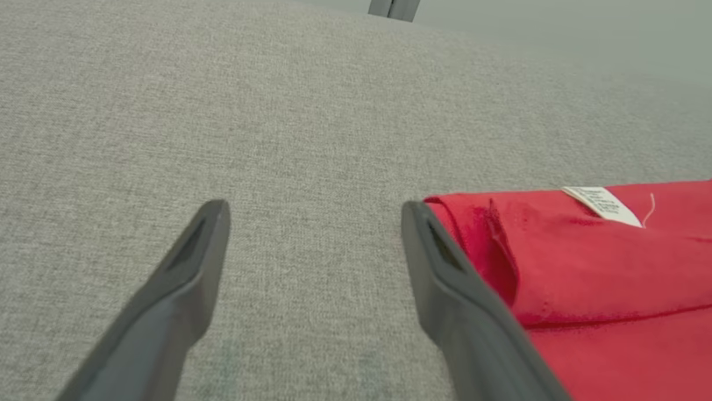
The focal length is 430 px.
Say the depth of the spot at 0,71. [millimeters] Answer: roughly 192 mm
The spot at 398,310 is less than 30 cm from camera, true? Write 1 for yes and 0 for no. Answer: 1
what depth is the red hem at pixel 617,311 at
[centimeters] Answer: roughly 17.5 cm
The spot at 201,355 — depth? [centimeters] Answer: roughly 13.3 cm
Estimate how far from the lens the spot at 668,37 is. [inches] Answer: roughly 29.3 in
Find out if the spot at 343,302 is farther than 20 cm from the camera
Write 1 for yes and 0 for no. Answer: 0
